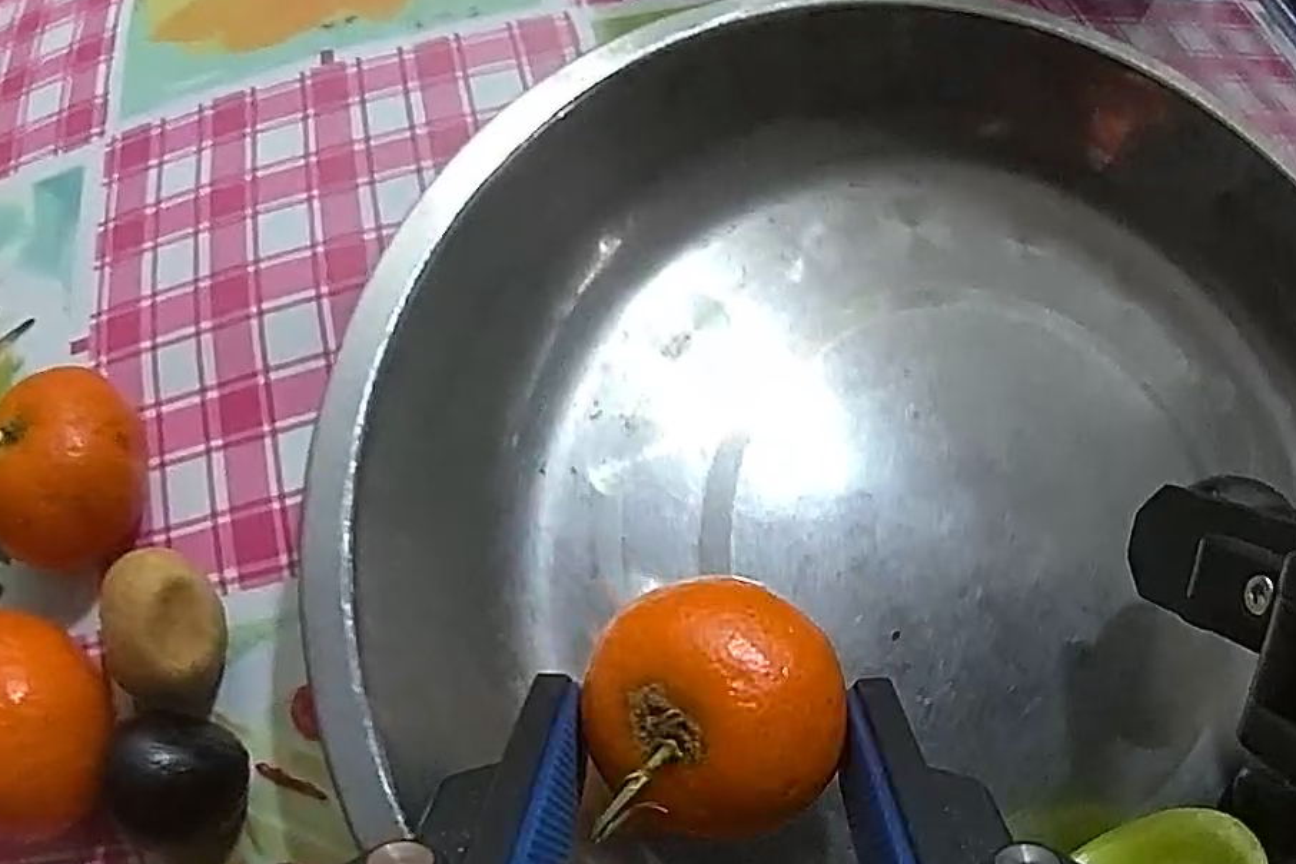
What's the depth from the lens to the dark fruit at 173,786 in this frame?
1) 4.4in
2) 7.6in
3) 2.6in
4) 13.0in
1) 4.4in
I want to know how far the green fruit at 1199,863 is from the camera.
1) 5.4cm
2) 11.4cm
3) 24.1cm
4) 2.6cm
2) 11.4cm
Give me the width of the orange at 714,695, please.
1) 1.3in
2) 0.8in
1) 1.3in
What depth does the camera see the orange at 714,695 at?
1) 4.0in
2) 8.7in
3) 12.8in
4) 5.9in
1) 4.0in
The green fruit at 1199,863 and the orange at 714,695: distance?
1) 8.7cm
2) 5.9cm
1) 8.7cm
